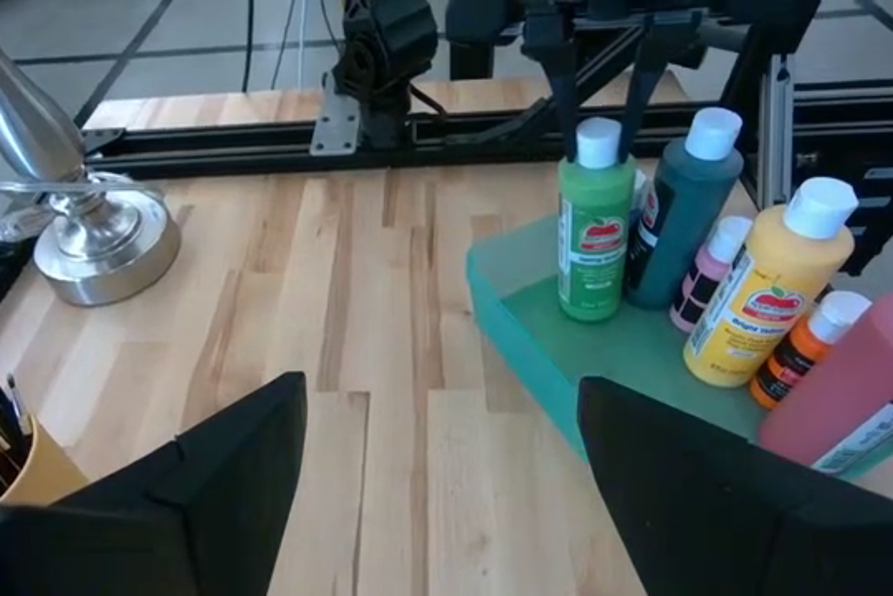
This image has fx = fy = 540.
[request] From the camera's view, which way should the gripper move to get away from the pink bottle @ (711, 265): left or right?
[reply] left
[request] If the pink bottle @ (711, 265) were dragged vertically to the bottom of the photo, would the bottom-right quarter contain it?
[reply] yes
